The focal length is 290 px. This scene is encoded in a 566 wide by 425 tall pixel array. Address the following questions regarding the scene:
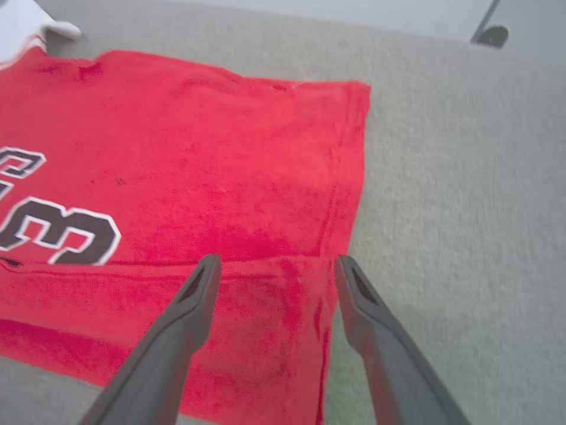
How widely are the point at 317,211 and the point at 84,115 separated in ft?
0.66

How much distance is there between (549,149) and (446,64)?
0.11m

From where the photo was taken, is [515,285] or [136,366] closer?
[136,366]

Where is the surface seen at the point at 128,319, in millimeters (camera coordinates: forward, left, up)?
(159, 86, -59)

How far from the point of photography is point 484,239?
0.19m

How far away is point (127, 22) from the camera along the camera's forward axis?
28.9 centimetres

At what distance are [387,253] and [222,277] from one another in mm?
104

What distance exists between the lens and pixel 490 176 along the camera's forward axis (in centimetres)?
21.4

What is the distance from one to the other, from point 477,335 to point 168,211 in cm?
20.5

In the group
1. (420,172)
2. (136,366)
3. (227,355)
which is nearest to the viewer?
(136,366)

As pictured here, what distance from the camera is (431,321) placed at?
173mm

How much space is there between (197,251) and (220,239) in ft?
0.05

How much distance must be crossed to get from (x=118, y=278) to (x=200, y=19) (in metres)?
0.27

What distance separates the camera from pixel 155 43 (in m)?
0.27

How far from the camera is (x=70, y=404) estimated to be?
0.16 metres

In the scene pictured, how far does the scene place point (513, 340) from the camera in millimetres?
170

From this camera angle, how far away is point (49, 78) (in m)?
0.24

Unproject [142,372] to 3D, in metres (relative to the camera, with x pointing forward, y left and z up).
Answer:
(0.062, 0.030, -0.035)

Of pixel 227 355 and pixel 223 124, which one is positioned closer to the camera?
pixel 227 355

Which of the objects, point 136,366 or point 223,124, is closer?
point 136,366

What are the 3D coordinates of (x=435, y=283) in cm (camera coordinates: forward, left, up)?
(18.2, -9.4, -4.3)

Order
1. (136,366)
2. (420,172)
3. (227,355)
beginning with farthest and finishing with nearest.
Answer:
1. (420,172)
2. (227,355)
3. (136,366)

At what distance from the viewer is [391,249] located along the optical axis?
18.9cm
